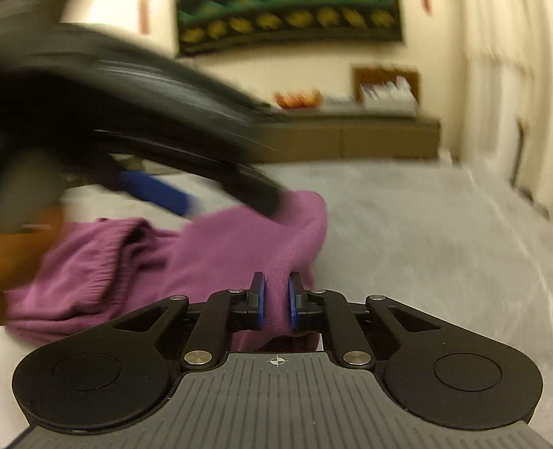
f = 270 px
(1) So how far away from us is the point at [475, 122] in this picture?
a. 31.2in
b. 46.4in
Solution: b
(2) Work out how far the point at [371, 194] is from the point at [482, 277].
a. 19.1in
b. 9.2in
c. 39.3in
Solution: b
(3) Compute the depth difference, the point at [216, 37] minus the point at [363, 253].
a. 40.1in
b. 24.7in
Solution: a
